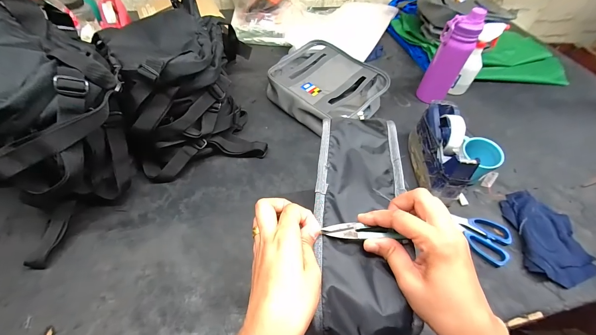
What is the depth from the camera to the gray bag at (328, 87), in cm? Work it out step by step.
Edges: (275, 64), (373, 115)
True size across the line of sight ≈ 29.7 cm
Apparent size = √((373 − 275)² + (115 − 64)²) = 110 px
Focal length ≈ 250 px
Depth = focal length × true size / apparent size = 250 × 29.7 / 110 = 67.5 cm
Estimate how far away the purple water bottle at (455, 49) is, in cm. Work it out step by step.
Edges: (473, 8), (432, 101)
True size across the line of sight ≈ 26.5 cm
Apparent size = √((473 − 432)² + (101 − 8)²) = 102 px
Depth = focal length × true size / apparent size = 250 × 26.5 / 102 = 65.0 cm
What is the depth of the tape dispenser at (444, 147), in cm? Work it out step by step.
Edges: (425, 110), (457, 198)
True size across the line of sight ≈ 19.9 cm
Apparent size = √((457 − 425)² + (198 − 110)²) = 94 px
Depth = focal length × true size / apparent size = 250 × 19.9 / 94 = 52.9 cm
